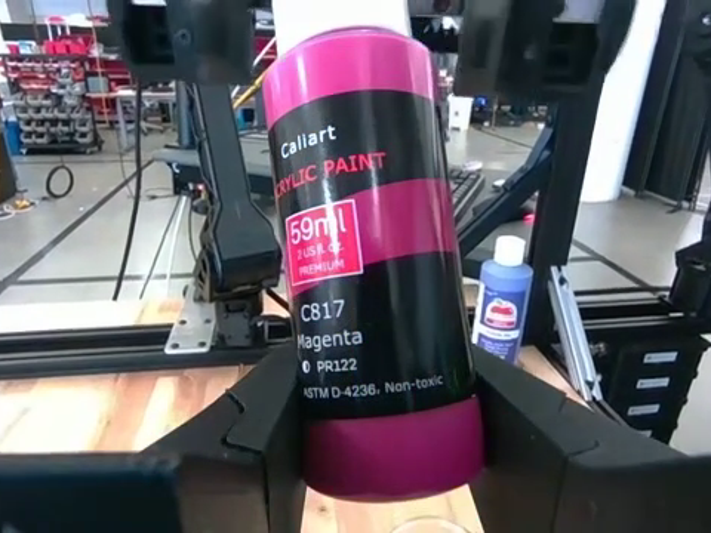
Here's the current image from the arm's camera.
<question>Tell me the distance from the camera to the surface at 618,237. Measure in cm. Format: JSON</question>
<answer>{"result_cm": 346.2}</answer>
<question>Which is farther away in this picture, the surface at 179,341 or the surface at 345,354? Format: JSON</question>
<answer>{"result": "surface at 179,341"}</answer>
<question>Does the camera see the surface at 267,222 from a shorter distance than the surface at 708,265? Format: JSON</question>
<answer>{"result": true}</answer>
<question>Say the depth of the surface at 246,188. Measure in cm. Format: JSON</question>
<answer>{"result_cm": 49.1}</answer>
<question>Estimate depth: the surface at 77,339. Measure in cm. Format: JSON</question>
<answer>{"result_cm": 56.0}</answer>
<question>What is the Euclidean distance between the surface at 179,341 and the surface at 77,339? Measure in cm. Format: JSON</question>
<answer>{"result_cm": 12.9}</answer>
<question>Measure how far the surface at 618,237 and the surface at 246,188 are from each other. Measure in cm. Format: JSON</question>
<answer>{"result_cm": 357.0}</answer>
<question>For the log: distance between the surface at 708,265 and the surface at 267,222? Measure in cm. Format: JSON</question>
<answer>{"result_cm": 54.0}</answer>
